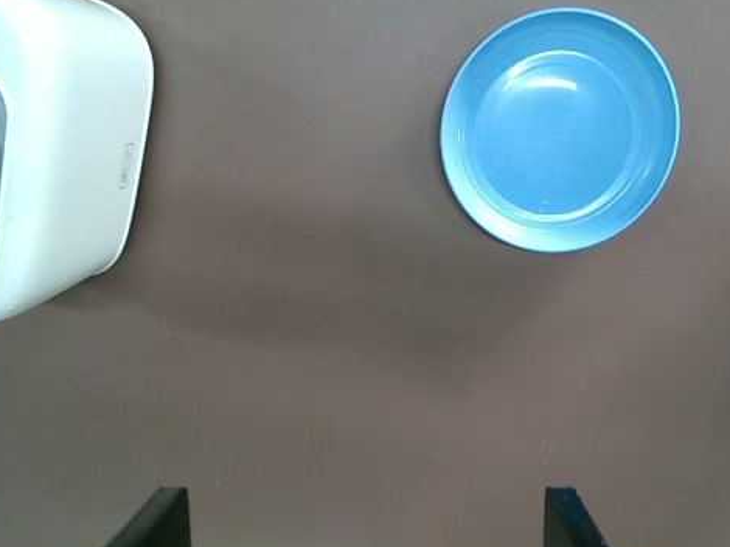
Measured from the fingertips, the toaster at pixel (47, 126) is 33 cm away.
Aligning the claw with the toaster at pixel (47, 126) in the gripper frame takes 21 cm to the left and 13 cm up.
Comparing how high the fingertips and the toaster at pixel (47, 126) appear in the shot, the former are lower.
